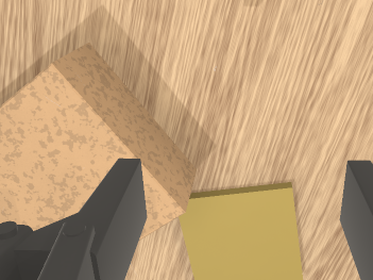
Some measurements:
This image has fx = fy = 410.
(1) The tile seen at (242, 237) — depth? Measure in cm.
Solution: approximately 27.3 cm
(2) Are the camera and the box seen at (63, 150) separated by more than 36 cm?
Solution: no
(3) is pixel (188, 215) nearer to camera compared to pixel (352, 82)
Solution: no
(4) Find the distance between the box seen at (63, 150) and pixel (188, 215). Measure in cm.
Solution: approximately 9.6 cm
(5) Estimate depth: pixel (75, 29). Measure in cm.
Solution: approximately 23.9 cm
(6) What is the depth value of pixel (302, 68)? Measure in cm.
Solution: approximately 22.8 cm
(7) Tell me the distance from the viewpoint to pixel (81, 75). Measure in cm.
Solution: approximately 21.3 cm
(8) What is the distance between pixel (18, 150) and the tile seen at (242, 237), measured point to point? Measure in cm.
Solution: approximately 14.6 cm
